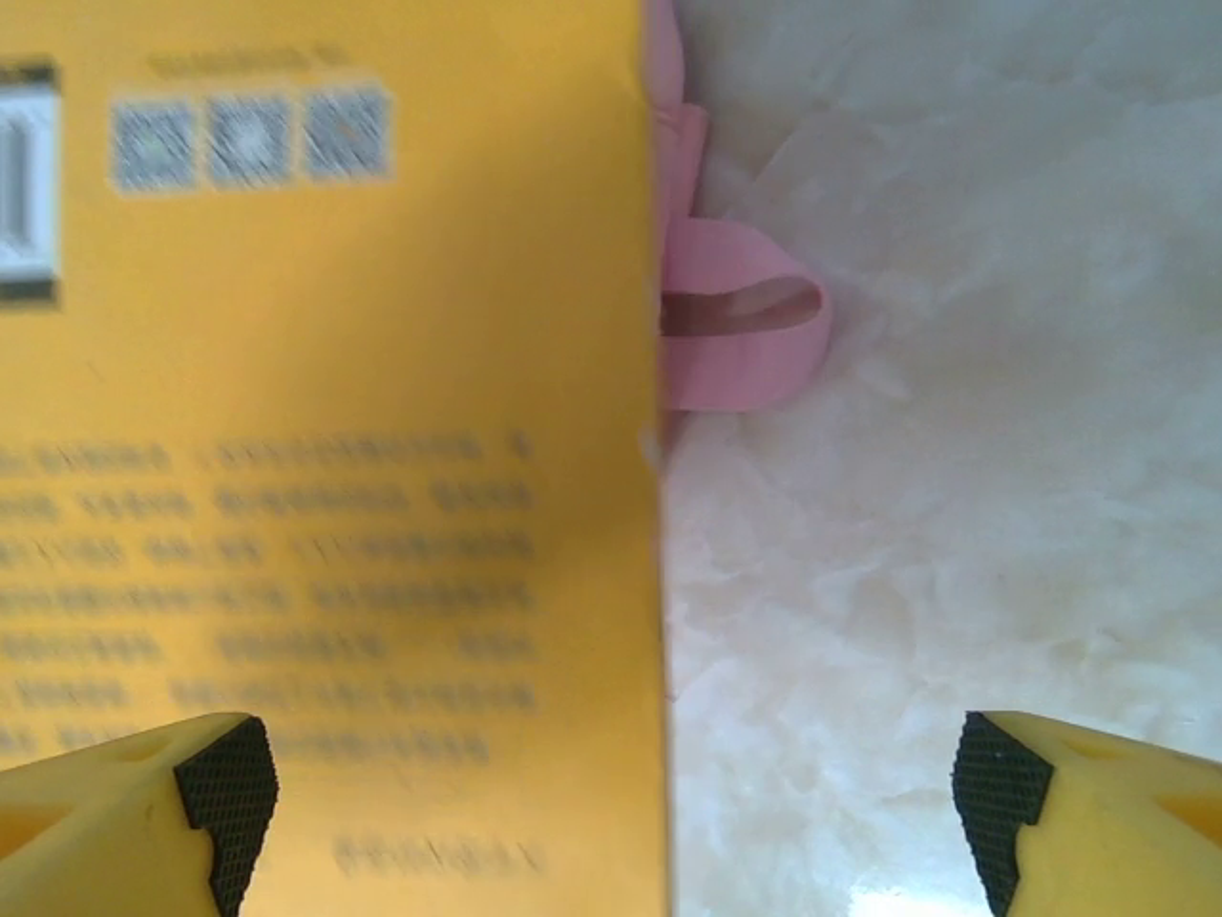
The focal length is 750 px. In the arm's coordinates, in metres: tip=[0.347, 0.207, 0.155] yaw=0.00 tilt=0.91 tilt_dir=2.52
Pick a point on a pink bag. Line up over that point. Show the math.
Pink bag: pixel (732, 354)
Going straight down, the gripper lands at: (669, 732)
Offset right in the picture ≈ -0.078 m, after correcting for the viewing angle (in raw pixels, the point is right of the landing spot)
Offset up in the picture ≈ 0.075 m
Picture right, in the arm's axes = (cos(yaw), sin(yaw)) = (cos(0.00), sin(0.00)) = (1.000, 0.000)
Picture up, in the arm's axes = (-sin(yaw), cos(yaw)) = (0.000, 1.000)
Move = offset right × picture right + offset up × picture up = -0.078 × (1.000, 0.000) + 0.075 × (0.000, 1.000) = (-0.078, 0.075) m
Target = tip + move = (0.347, 0.207) + (-0.078, 0.075) = (0.269, 0.282) m
Distance to move = √((-0.078)² + 0.075²) = 0.108 m
Already lined up (within 0.02 m)? 0.108 ≥ 0.02, so no
